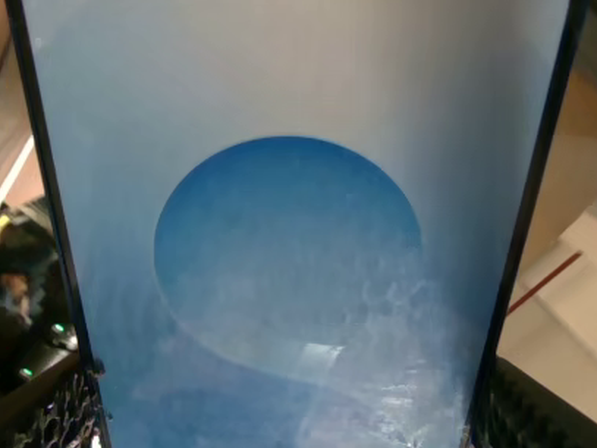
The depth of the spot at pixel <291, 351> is 3.4 inches.
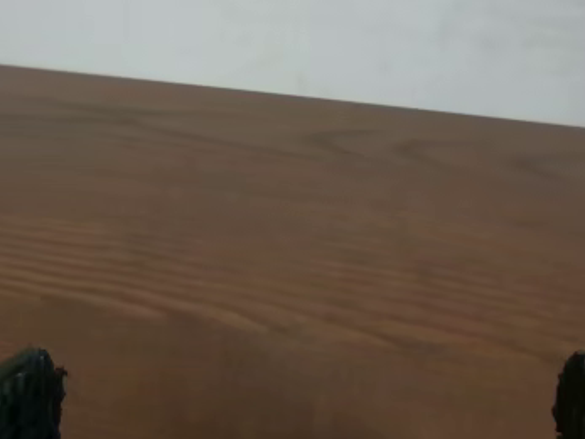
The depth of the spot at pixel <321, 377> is 12.0 inches.
